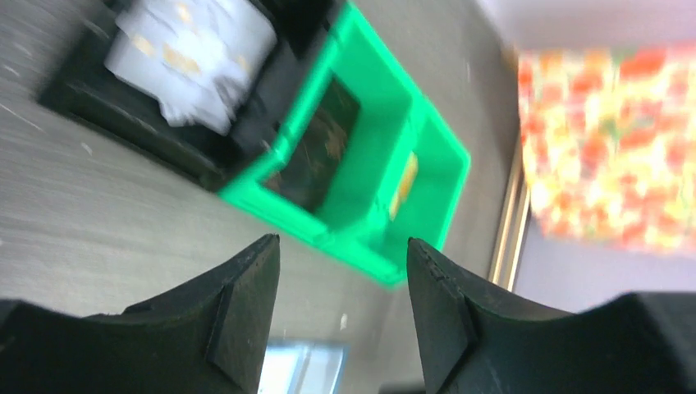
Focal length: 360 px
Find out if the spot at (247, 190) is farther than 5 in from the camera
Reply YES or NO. YES.
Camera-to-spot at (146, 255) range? 10.4 in.
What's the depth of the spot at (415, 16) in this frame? 17.8 in.
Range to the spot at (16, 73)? 8.2 in, roughly.
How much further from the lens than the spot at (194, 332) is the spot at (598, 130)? 17.8 in behind.
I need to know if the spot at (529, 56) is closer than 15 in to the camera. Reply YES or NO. NO.
